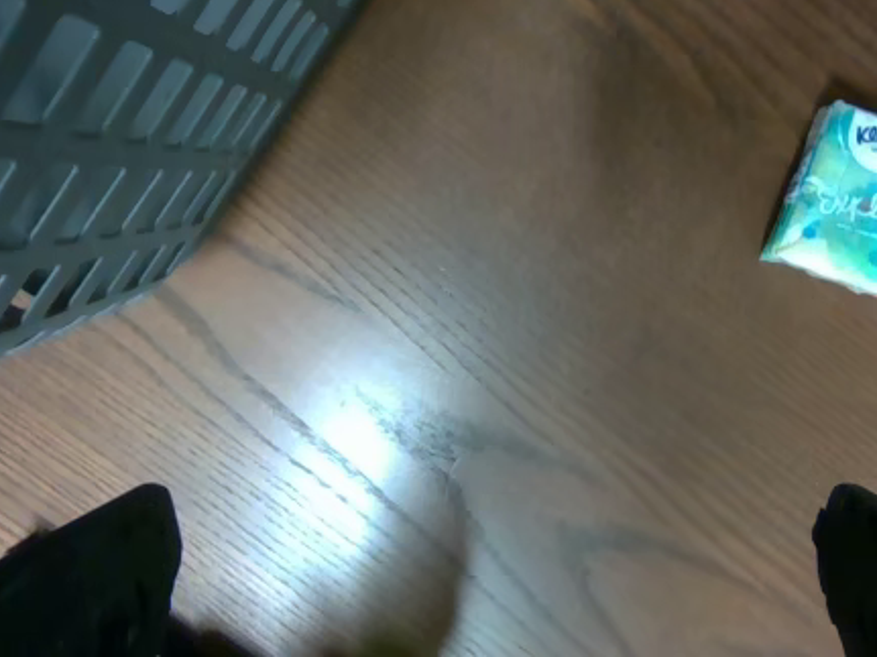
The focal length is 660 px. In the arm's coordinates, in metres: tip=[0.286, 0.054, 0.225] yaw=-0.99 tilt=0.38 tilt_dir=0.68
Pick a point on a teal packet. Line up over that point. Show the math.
Teal packet: pixel (873, 159)
Going straight down, the gripper lands at: (507, 323)
Gap right in the picture: about 0.156 m
Gap up in the picture: about 0.078 m
Picture right, in the arm's axes = (cos(yaw), sin(yaw)) = (cos(-0.99), sin(-0.99)) = (0.549, -0.836)
Picture up, in the arm's axes = (-sin(yaw), cos(yaw)) = (0.836, 0.549)
Move = gap right * picture right + gap up * picture up = 0.156 * (0.549, -0.836) + 0.078 * (0.836, 0.549) = (0.151, -0.088) m
Target = tip + move = (0.286, 0.054) + (0.151, -0.088) = (0.437, -0.034) m
Distance to move = sqrt(0.151^2 + (-0.088)^2) = 0.175 m
Lined up before moving (within 0.02 m)? 0.175 >= 0.02, so no
